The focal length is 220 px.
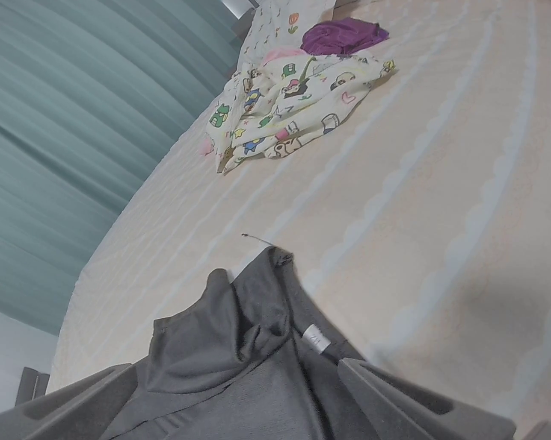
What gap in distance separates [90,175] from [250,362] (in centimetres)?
169.8

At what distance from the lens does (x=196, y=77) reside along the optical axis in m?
1.351

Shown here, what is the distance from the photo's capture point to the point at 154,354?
20.2cm

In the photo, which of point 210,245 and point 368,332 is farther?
point 210,245

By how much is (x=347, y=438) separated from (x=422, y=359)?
2.48 inches

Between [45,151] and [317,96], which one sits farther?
[45,151]

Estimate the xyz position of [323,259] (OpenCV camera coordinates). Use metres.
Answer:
(0.041, 0.033, 0.187)

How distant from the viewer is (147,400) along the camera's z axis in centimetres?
17.4

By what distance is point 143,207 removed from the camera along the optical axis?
752mm

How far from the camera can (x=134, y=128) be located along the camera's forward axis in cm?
126.9

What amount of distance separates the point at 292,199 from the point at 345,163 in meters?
0.070

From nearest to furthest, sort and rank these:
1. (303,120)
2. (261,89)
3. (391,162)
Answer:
(391,162), (303,120), (261,89)

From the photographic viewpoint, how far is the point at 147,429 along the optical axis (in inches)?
5.95

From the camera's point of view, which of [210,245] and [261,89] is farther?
[261,89]

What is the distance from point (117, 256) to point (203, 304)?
0.620 metres

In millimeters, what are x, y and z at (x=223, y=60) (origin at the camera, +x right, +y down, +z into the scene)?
(-312, -1145, 1393)

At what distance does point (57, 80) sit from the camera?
34.25 inches

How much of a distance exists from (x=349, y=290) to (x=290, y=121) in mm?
236

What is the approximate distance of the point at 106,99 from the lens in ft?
3.606

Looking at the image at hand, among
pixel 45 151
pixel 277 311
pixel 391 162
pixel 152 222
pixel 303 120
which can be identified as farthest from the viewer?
pixel 45 151

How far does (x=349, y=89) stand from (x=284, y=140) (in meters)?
0.112

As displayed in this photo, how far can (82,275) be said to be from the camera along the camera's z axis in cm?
100.6

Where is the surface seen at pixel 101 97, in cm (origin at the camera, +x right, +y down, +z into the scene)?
(-105.4, -84.3, 107.2)
